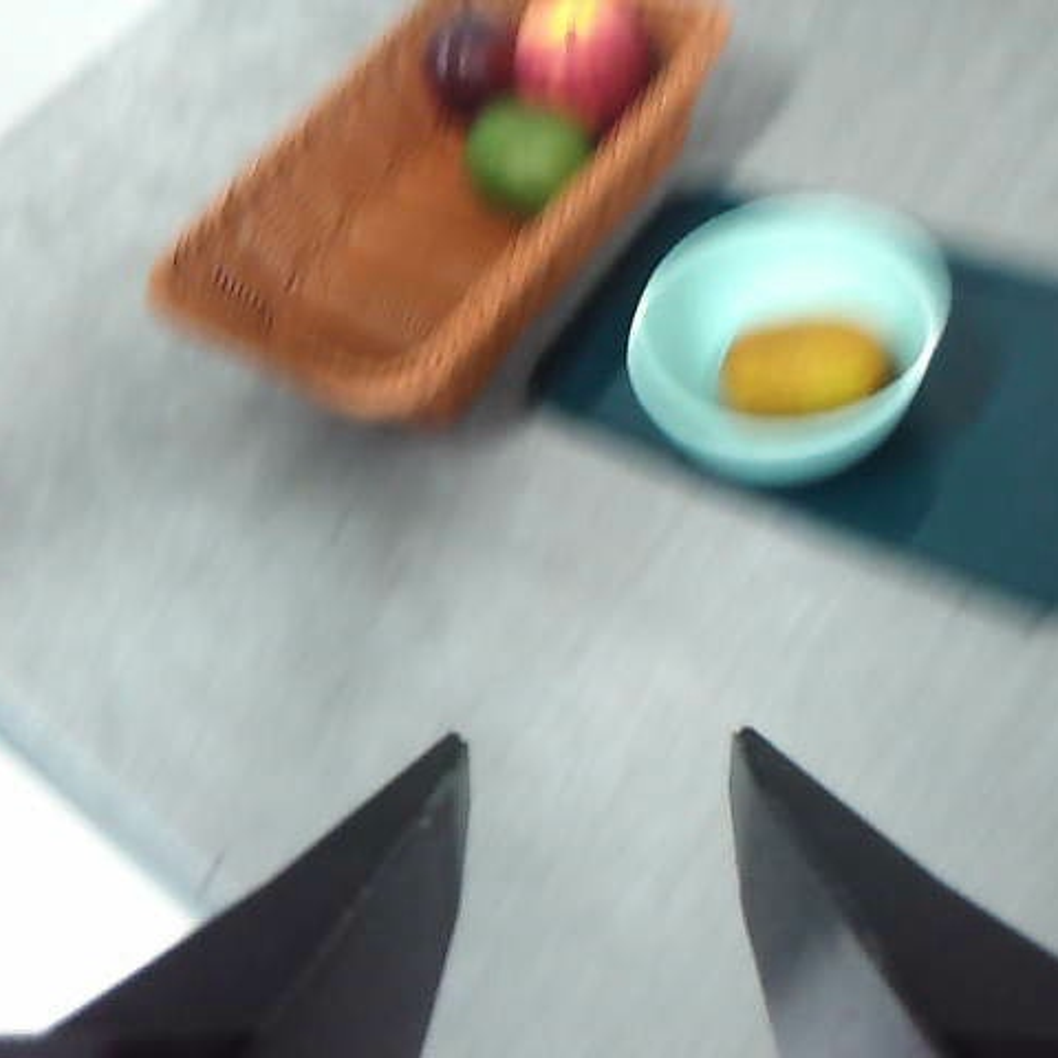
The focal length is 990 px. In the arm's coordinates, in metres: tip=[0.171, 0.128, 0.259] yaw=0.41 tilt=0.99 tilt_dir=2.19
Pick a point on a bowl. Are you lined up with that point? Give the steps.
Bowl: at (801, 254)
Going straight down, the gripper lands at: (810, 1032)
Gap right in the image ≈ 0.033 m
Gap up in the image ≈ 0.292 m
Image right, in the arm's axes = (cos(yaw), sin(yaw)) = (cos(0.41), sin(0.41)) = (0.917, 0.399)
Image up, in the arm's axes = (-sin(yaw), cos(yaw)) = (-0.399, 0.917)
Move = gap right × image right + gap up × image up = 0.033 × (0.917, 0.399) + 0.292 × (-0.399, 0.917) = (-0.086, 0.281) m
New position = tip + move = (0.171, 0.128) + (-0.086, 0.281) = (0.085, 0.409) m
Distance to move = √((-0.086)² + 0.281²) = 0.294 m
Lined up (within 0.02 m)? 0.294 ≥ 0.02, so no
